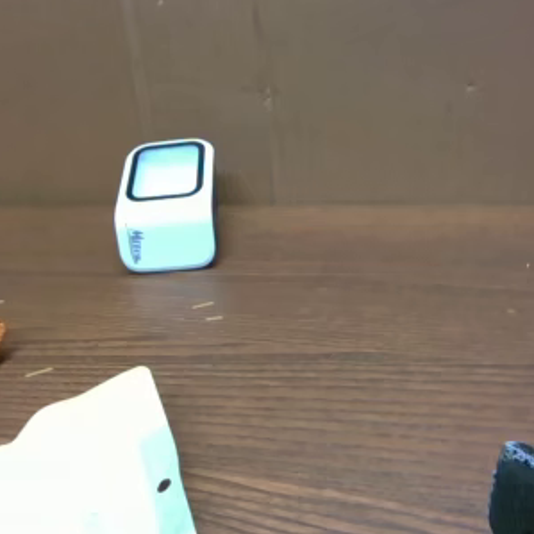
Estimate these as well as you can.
Prompt: From this photo, how wide is the white cube-shaped scanner? [m] Format: JSON
Response: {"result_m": 0.09}

